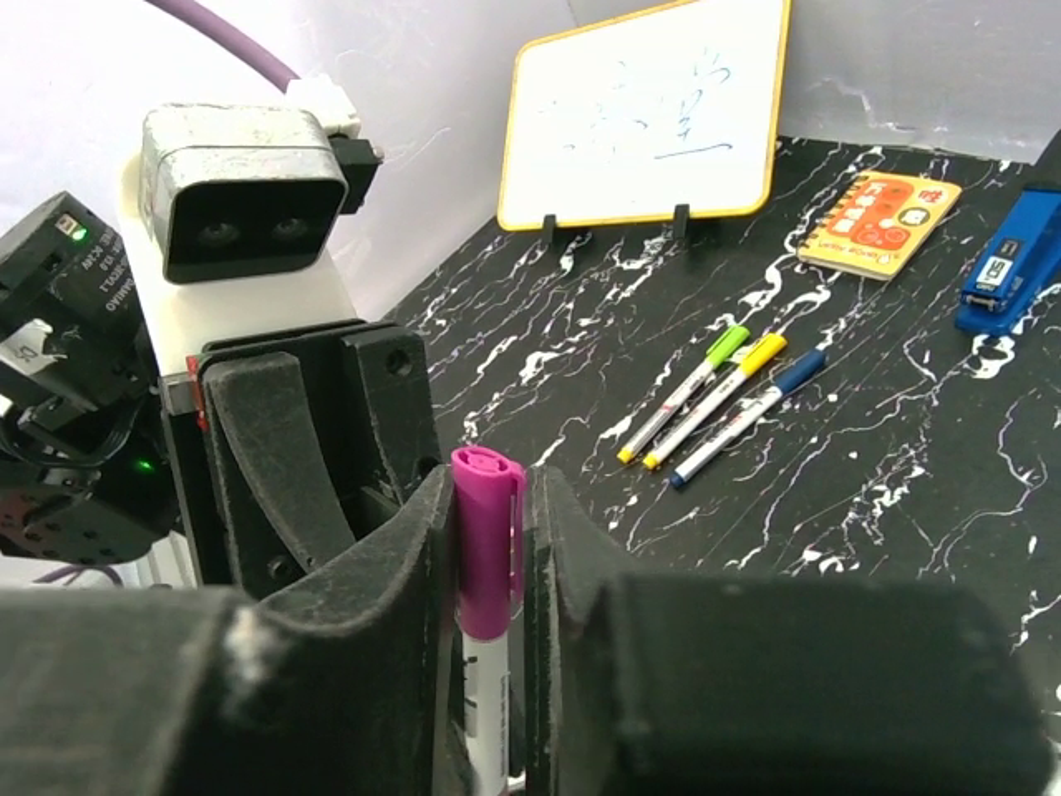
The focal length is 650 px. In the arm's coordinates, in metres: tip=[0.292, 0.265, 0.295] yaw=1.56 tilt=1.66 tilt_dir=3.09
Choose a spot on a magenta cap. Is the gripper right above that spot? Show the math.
Magenta cap: at (488, 480)
Going straight down, the gripper lands at: (752, 784)
Gap right in the picture ≈ 0.007 m (as if seen from straight overhead; perspective puts the point's pixel left of the landing spot)
Gap up in the picture ≈ -0.014 m (as if seen from straight overhead; perspective puts the point's pixel above the landing spot)
Picture right, in the arm's axes = (cos(yaw), sin(yaw)) = (cos(1.56), sin(1.56)) = (0.011, 1.000)
Picture up, in the arm's axes = (-sin(yaw), cos(yaw)) = (-1.000, 0.011)
Move = gap right * picture right + gap up * picture up = 0.007 * (0.011, 1.000) + (-0.014) * (-1.000, 0.011) = (0.014, 0.007) m
Goal = tip + move = (0.292, 0.265) + (0.014, 0.007) = (0.306, 0.272) m
Distance to move = sqrt(0.014^2 + 0.007^2) = 0.016 m
Lined up (within 0.02 m)? 0.016 < 0.02, so yes
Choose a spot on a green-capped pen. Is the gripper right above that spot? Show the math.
Green-capped pen: at (731, 340)
Going straight down, the gripper lands at: (752, 784)
Gap right in the picture ≈ 0.064 m (as if seen from straight overhead; perspective puts the point's pixel left of the landing spot)
Gap up in the picture ≈ 0.294 m
Picture right, in the arm's axes = (cos(yaw), sin(yaw)) = (cos(1.56), sin(1.56)) = (0.011, 1.000)
Picture up, in the arm's axes = (-sin(yaw), cos(yaw)) = (-1.000, 0.011)
Move = gap right * picture right + gap up * picture up = 0.064 * (0.011, 1.000) + 0.294 * (-1.000, 0.011) = (-0.293, 0.067) m
Goal = tip + move = (0.292, 0.265) + (-0.293, 0.067) = (-0.001, 0.332) m
Distance to move = sqrt((-0.293)^2 + 0.067^2) = 0.301 m
Lined up (within 0.02 m)? 0.301 >= 0.02, so no
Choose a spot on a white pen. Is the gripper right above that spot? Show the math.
White pen: at (813, 364)
Going straight down, the gripper lands at: (752, 784)
Gap right in the picture ≈ 0.109 m
Gap up in the picture ≈ 0.246 m
Picture right, in the arm's axes = (cos(yaw), sin(yaw)) = (cos(1.56), sin(1.56)) = (0.011, 1.000)
Picture up, in the arm's axes = (-sin(yaw), cos(yaw)) = (-1.000, 0.011)
Move = gap right * picture right + gap up * picture up = 0.109 * (0.011, 1.000) + 0.246 * (-1.000, 0.011) = (-0.245, 0.112) m
Goal = tip + move = (0.292, 0.265) + (-0.245, 0.112) = (0.047, 0.377) m
Distance to move = sqrt((-0.245)^2 + 0.112^2) = 0.269 m
Lined up (within 0.02 m)? 0.269 >= 0.02, so no
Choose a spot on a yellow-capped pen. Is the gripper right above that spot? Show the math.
Yellow-capped pen: at (771, 344)
Going straight down, the gripper lands at: (752, 784)
Gap right in the picture ≈ 0.089 m
Gap up in the picture ≈ 0.276 m
Picture right, in the arm's axes = (cos(yaw), sin(yaw)) = (cos(1.56), sin(1.56)) = (0.011, 1.000)
Picture up, in the arm's axes = (-sin(yaw), cos(yaw)) = (-1.000, 0.011)
Move = gap right * picture right + gap up * picture up = 0.089 * (0.011, 1.000) + 0.276 * (-1.000, 0.011) = (-0.275, 0.092) m
Goal = tip + move = (0.292, 0.265) + (-0.275, 0.092) = (0.017, 0.357) m
Distance to move = sqrt((-0.275)^2 + 0.092^2) = 0.290 m
Lined up (within 0.02 m)? 0.290 >= 0.02, so no
